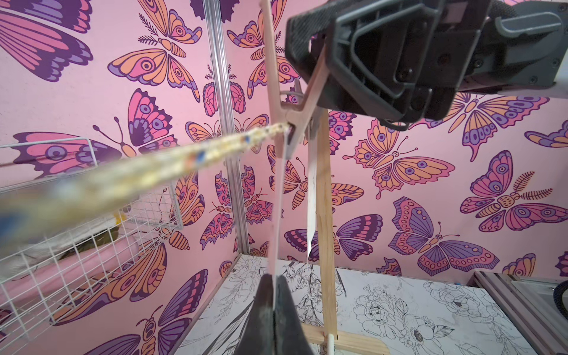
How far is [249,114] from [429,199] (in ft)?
1.95

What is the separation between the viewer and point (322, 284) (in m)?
0.40

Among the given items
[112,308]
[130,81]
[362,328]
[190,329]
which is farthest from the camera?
[190,329]

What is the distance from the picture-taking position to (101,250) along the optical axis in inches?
7.54

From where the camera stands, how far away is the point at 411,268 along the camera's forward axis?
63.2cm

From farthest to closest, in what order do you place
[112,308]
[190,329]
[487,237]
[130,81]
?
[487,237] → [190,329] → [130,81] → [112,308]

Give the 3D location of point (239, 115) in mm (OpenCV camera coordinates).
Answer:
(-120, -186, 681)

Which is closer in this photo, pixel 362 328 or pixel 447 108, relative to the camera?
pixel 447 108

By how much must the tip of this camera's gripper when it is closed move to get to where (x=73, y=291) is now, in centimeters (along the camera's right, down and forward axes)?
(-17.6, 4.6, 7.8)

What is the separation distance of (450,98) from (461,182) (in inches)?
22.71

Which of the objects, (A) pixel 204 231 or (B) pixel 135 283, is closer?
(B) pixel 135 283

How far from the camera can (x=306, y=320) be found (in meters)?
0.49

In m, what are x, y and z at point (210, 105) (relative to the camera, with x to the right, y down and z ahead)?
(-0.202, -0.200, 0.624)

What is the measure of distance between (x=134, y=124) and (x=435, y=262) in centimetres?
86.9

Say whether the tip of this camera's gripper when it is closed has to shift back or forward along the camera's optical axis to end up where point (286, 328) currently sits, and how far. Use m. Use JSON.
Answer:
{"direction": "back", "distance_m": 0.032}

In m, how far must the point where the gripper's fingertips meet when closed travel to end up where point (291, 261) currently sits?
0.65

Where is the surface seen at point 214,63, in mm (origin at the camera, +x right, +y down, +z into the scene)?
(-192, -327, 629)

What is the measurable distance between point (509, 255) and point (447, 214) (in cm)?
18.0

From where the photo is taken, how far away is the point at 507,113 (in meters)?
0.47

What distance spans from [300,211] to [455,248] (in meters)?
0.46

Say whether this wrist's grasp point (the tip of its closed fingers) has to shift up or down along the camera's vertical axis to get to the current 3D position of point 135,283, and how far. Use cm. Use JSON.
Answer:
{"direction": "down", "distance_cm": 15.5}

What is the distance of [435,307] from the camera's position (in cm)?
48.9

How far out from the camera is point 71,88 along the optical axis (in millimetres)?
310

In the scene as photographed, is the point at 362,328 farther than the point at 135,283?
Yes

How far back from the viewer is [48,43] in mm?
287

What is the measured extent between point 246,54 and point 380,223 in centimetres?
65.0

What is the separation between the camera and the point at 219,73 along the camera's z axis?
639 millimetres
